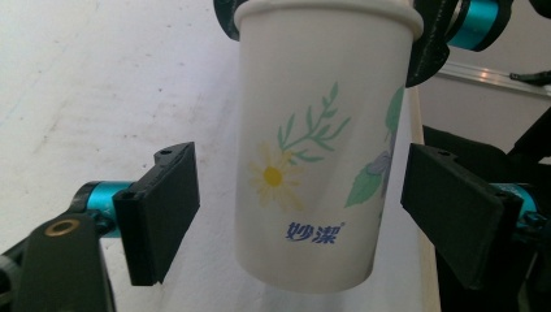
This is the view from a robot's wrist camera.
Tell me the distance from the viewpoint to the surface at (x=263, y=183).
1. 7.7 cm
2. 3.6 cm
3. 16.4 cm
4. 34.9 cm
1
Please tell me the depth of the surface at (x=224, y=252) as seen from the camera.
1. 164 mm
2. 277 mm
1
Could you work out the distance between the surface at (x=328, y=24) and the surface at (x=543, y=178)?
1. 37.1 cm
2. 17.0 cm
1
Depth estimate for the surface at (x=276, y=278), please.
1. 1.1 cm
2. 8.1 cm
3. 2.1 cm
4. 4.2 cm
2
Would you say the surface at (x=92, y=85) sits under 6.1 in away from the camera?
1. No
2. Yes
1
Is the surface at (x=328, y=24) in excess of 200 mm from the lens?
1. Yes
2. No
2
